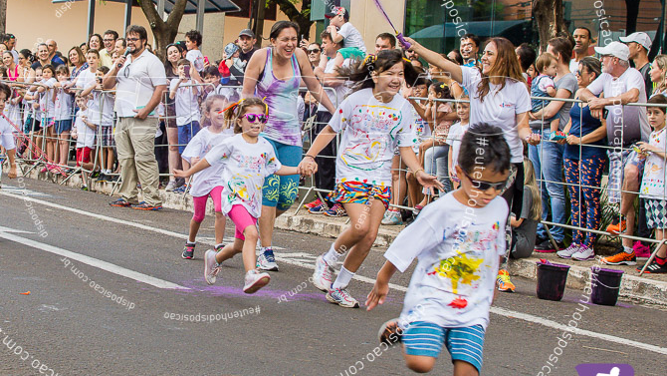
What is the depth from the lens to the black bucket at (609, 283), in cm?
790.6
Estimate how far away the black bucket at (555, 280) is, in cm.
789.5
